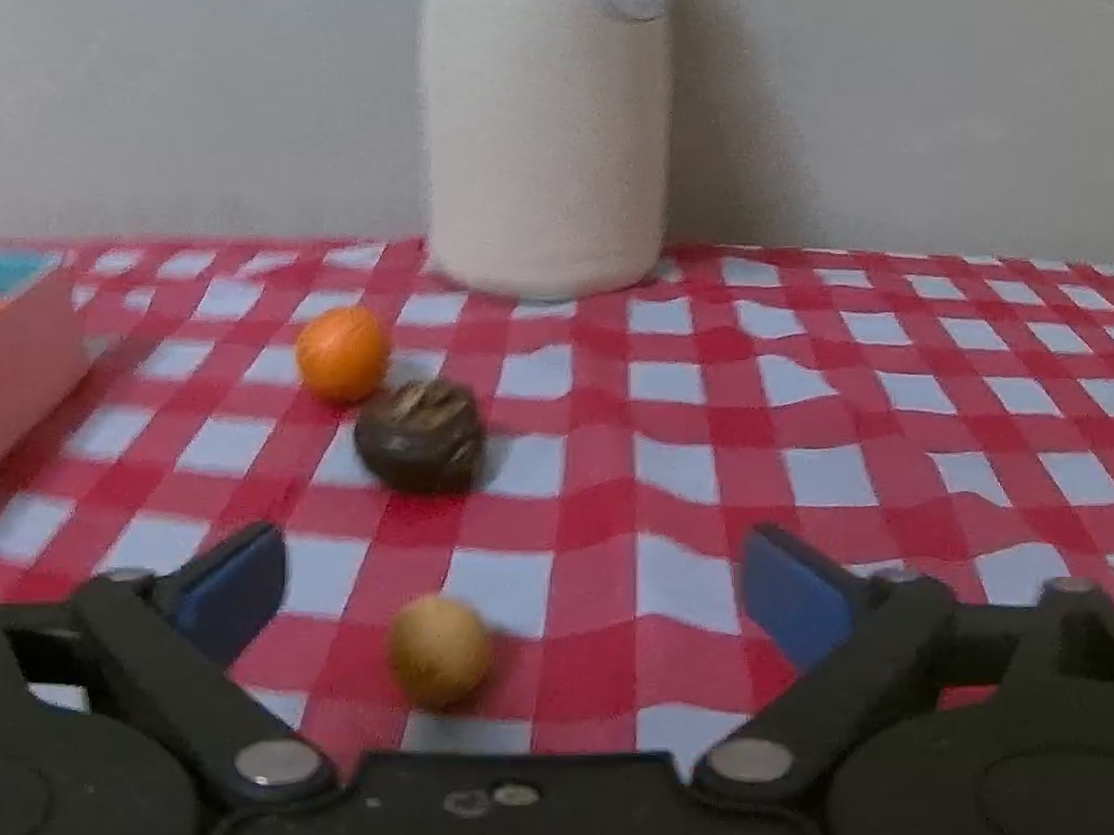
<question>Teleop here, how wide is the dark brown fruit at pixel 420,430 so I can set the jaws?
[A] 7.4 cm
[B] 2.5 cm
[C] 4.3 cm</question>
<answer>[C]</answer>
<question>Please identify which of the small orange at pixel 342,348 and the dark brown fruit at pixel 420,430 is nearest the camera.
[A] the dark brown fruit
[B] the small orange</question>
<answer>[A]</answer>
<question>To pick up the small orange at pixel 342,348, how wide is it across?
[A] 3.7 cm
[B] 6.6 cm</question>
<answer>[A]</answer>
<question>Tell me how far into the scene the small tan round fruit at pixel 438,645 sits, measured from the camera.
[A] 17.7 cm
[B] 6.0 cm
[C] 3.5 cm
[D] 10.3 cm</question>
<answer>[A]</answer>
